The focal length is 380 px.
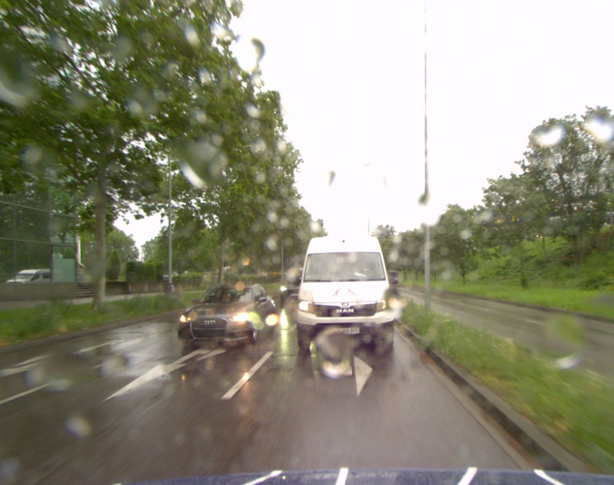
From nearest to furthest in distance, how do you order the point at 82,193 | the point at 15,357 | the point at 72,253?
1. the point at 15,357
2. the point at 82,193
3. the point at 72,253

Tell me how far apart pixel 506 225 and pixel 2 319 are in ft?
103

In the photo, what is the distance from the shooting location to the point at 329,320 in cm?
706

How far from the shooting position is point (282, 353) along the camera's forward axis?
825 centimetres

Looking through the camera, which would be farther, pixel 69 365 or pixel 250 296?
pixel 250 296

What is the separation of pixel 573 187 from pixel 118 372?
3362 cm

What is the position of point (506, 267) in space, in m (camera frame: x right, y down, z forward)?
(24.53, 3.04, 43.80)

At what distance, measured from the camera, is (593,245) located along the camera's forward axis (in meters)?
31.4

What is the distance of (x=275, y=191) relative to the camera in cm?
2912

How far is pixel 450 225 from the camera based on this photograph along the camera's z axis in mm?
43947

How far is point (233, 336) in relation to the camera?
8169 mm

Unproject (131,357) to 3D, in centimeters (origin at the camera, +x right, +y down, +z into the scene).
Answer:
(-375, 252, 852)

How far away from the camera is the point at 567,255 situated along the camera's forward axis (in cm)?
3344

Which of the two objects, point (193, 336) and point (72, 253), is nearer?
point (193, 336)

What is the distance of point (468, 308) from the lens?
730 inches

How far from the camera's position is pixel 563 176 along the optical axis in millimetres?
30196

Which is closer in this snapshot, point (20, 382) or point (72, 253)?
point (20, 382)

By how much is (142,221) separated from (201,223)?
29.0 ft

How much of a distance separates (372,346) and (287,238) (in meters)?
35.2

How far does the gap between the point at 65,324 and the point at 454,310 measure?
50.7 feet

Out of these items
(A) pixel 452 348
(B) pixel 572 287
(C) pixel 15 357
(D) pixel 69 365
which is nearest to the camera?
(A) pixel 452 348

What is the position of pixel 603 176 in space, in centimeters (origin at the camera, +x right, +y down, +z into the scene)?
(2205, -489, 2650)

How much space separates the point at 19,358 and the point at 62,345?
1416mm
